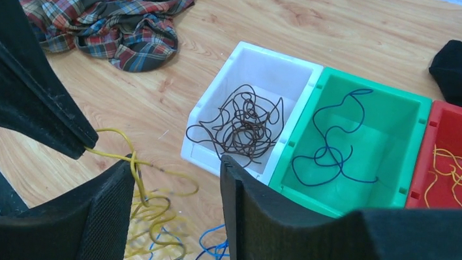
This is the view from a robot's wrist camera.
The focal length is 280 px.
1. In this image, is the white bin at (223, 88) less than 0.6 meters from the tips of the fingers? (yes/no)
yes
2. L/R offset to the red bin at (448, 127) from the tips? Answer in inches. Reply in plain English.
With respect to the gripper tips, the lateral displacement of the red bin at (448, 127) is 11.9 inches to the right.
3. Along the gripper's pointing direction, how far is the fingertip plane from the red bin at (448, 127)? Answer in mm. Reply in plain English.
In the pointing direction, the distance still to close between the jaws and the red bin at (448, 127) is 125 millimeters.
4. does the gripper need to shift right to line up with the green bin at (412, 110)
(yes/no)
yes
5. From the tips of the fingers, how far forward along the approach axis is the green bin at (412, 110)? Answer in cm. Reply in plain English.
Measured along the approach axis, the fingertips are short of the green bin at (412, 110) by 14.4 centimeters.
